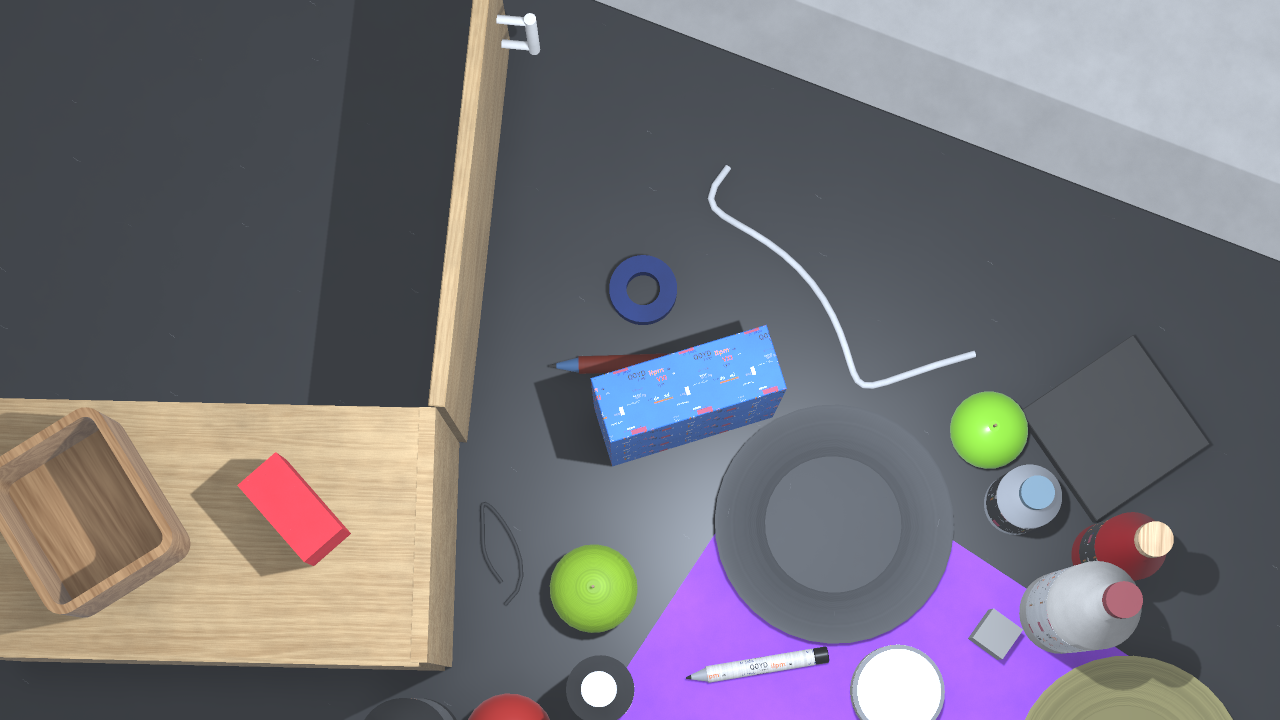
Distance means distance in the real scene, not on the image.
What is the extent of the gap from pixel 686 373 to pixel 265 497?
15.07 inches

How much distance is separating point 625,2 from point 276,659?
1.385 metres

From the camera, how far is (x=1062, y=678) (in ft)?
7.361

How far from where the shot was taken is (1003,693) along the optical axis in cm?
226.2

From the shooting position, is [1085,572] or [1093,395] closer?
[1085,572]

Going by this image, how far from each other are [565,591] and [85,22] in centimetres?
72.8

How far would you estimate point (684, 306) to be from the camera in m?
2.312

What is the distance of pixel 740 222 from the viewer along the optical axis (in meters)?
2.318

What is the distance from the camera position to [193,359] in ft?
7.556

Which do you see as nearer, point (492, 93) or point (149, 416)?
point (149, 416)

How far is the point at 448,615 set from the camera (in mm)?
2205

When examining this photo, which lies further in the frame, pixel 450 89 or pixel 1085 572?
pixel 450 89

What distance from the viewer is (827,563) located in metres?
2.274

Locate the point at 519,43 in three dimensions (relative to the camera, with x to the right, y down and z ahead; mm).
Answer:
(-111, -292, 2240)

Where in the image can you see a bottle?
[600,688]

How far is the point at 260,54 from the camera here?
234.5 cm

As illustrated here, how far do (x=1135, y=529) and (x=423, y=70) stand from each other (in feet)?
2.649

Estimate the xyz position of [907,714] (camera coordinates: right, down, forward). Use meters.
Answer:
(0.245, 0.325, 2.224)
